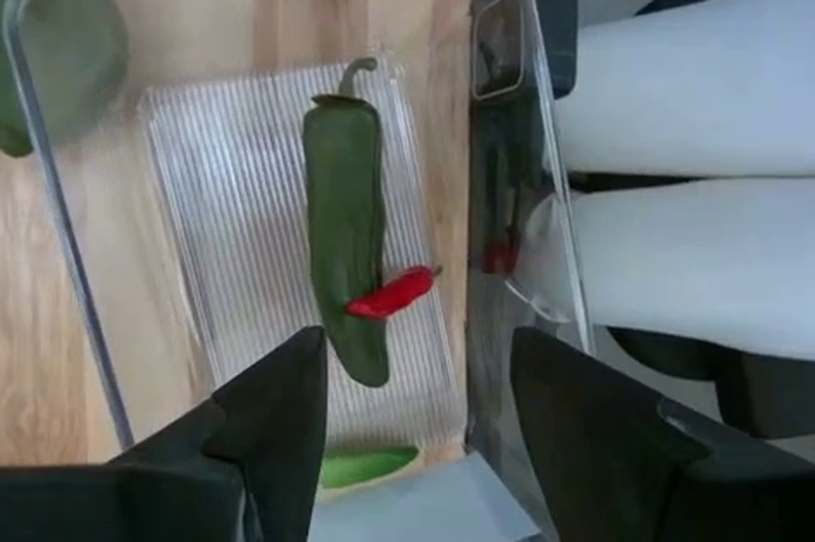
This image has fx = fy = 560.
gripper too close to the long green pepper at pixel x=342, y=238. which way should it move sideways, left or right?
Answer:
Right.
The long green pepper at pixel x=342, y=238 needs to end up where the small red chili at pixel x=390, y=293 is; how far left/right, up/down and forward/back should it go by the camera's axes?
Answer:
0.8 inches right, 1.0 inches down, 0.3 inches forward.
